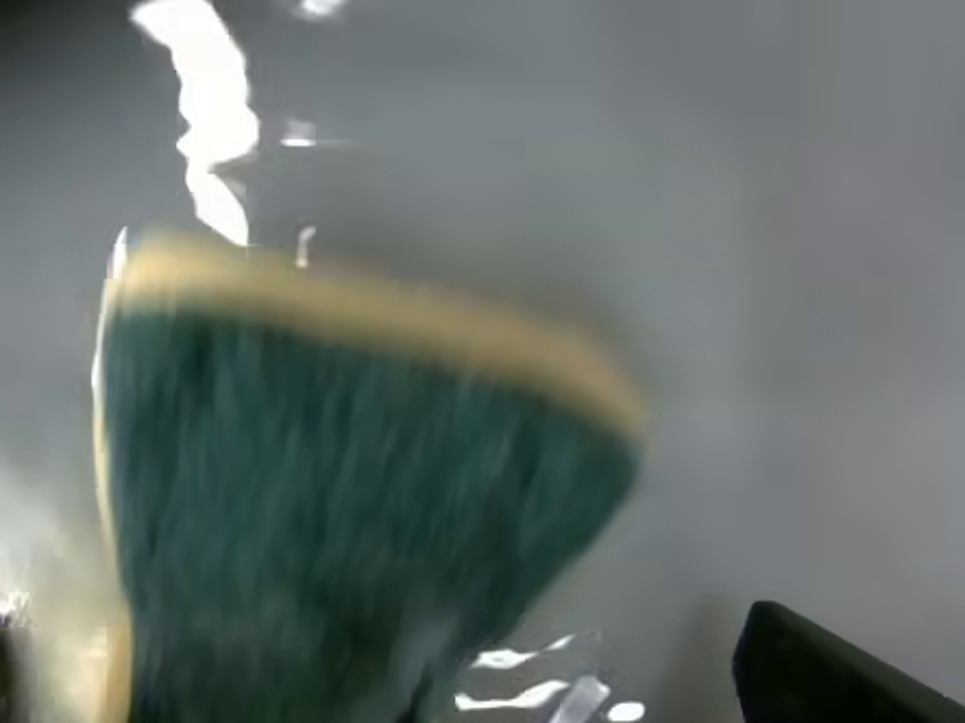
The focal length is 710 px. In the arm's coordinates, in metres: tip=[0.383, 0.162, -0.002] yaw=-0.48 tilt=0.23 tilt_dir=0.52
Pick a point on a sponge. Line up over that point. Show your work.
Sponge: pixel (369, 436)
Going straight down, the gripper lands at: (379, 644)
Gap right in the picture: about -0.001 m
Gap up in the picture: about 0.030 m
Picture right, in the arm's axes = (cos(yaw), sin(yaw)) = (cos(-0.48), sin(-0.48)) = (0.887, -0.462)
Picture up, in the arm's axes = (-sin(yaw), cos(yaw)) = (0.462, 0.887)
Move = gap right * picture right + gap up * picture up = -0.001 * (0.887, -0.462) + 0.030 * (0.462, 0.887) = (0.013, 0.027) m
Target = tip + move = (0.383, 0.162) + (0.013, 0.027) = (0.396, 0.189) m
Distance to move = sqrt(0.013^2 + 0.027^2) = 0.030 m
Lined up already (within 0.02 m)? 0.030 >= 0.02, so no
